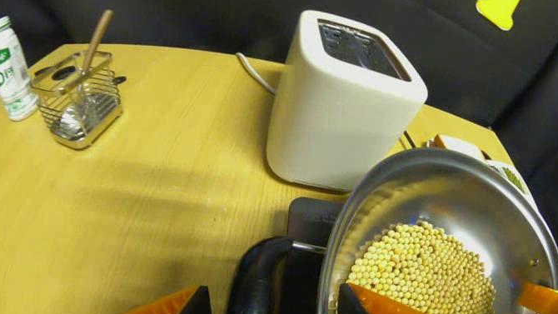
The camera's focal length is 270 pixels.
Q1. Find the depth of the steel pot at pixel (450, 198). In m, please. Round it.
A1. 0.22

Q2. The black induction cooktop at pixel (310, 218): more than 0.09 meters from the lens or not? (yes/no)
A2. Yes.

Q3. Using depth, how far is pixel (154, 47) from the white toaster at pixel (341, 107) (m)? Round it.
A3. 0.49

